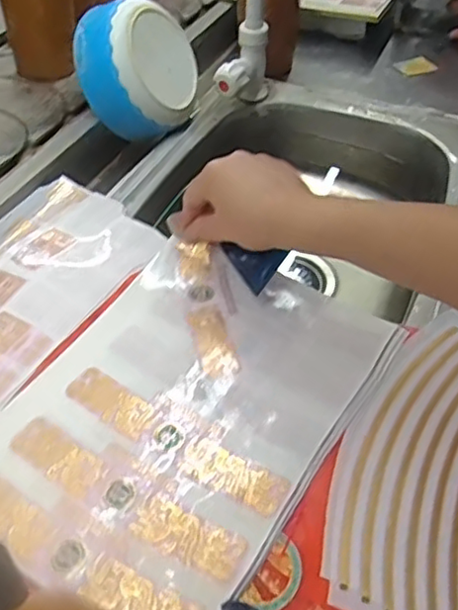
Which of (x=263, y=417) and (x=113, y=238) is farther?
(x=113, y=238)

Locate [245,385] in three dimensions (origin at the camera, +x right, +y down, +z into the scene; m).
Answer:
(0.013, 0.059, 0.474)

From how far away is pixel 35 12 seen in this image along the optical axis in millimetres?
733

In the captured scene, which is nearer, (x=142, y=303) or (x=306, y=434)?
(x=306, y=434)

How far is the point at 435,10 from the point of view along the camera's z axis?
1061mm

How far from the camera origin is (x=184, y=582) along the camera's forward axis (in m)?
0.379

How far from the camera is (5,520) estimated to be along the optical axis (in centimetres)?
40.3

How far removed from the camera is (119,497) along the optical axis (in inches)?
16.29

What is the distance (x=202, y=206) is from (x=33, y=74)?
40.6 centimetres

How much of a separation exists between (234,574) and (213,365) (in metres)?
0.152

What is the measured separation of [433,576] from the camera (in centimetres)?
38.3

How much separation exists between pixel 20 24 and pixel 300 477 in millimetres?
622

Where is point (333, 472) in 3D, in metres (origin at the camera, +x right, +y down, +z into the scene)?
(0.070, 0.111, 0.432)

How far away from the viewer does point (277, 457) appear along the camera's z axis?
43.4 cm

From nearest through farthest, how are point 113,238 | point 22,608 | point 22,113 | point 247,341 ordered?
point 22,608
point 247,341
point 113,238
point 22,113

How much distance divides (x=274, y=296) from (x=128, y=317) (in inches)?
5.00

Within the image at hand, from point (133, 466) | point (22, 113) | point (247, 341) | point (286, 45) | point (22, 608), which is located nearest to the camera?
point (22, 608)

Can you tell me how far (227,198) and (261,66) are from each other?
0.401 metres

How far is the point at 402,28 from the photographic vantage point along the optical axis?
3.272ft

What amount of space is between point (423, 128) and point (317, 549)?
57.0 cm

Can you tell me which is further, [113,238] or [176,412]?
[113,238]

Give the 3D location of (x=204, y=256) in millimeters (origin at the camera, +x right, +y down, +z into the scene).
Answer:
(-21, -42, 552)

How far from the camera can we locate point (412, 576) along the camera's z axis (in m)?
0.383
